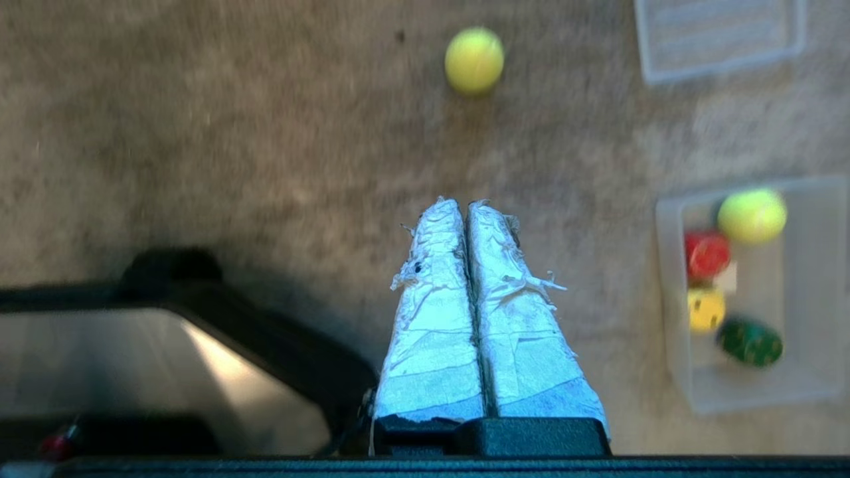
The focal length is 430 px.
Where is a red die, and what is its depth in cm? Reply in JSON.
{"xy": [706, 255], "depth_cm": 52.1}
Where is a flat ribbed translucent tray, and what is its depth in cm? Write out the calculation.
Pixel: (720, 36)
Edges: (638, 42), (804, 42)
Size in pixels = 804 - 638 = 166 px
Real size ≈ 19.7 cm
Depth = focal length * real size / size in pixels = 430 * 19.7 / 166 = 51.0 cm
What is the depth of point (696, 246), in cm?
51.9
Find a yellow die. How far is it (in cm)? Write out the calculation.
Pixel: (706, 310)
Edges: (706, 289), (707, 333)
Size in pixels = sqrt((707 - 706)^2 + (333 - 289)^2) = 44 px
Real size ≈ 5.5 cm
Depth = focal length * real size / size in pixels = 430 * 5.5 / 44 = 53.8 cm
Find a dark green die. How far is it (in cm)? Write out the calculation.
Pixel: (751, 341)
Edges: (739, 362), (760, 321)
Size in pixels = sqrt((760 - 739)^2 + (362 - 321)^2) = 46 px
Real size ≈ 6.0 cm
Depth = focal length * real size / size in pixels = 430 * 6.0 / 46 = 56.1 cm
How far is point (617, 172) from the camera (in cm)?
55.1
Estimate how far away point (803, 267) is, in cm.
57.4
